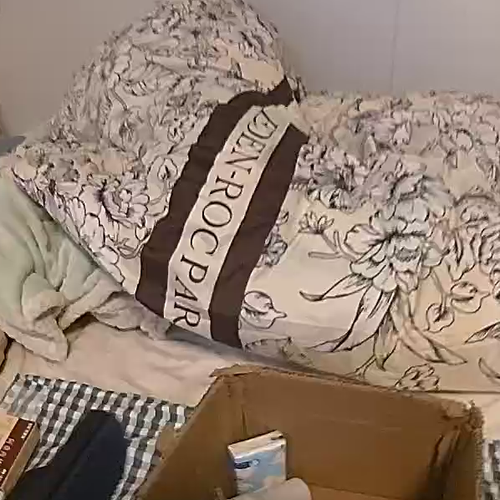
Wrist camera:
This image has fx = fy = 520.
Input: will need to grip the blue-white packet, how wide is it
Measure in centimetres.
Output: 5.1
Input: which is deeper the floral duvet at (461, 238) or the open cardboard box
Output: floral duvet
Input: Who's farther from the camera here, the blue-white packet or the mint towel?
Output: mint towel
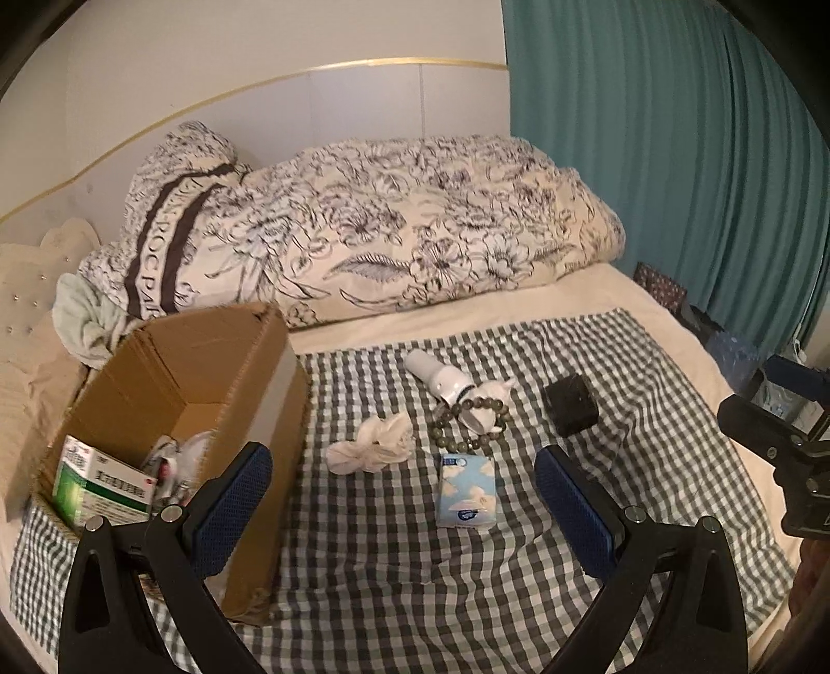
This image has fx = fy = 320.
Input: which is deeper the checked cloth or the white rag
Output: white rag
